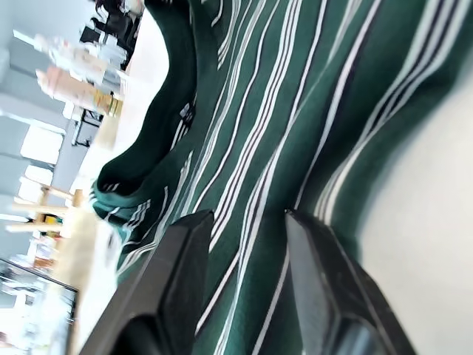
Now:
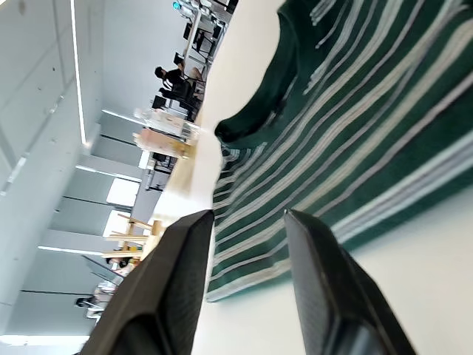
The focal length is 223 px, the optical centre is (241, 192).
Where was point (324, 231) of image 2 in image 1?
on the gripper
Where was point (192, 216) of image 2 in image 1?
on the gripper
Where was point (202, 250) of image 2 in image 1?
on the gripper
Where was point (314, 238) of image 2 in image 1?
on the gripper
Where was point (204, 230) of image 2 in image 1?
on the gripper
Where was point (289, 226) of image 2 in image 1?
on the gripper
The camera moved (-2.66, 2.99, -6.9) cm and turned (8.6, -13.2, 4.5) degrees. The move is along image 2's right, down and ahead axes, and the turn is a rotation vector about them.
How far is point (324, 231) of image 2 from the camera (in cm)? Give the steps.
In image 1: it moves with the camera, so can't triangulate
Depth by eye: about 7.3 cm
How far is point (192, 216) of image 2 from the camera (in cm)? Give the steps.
In image 1: it moves with the camera, so can't triangulate
Depth by eye: about 8.5 cm
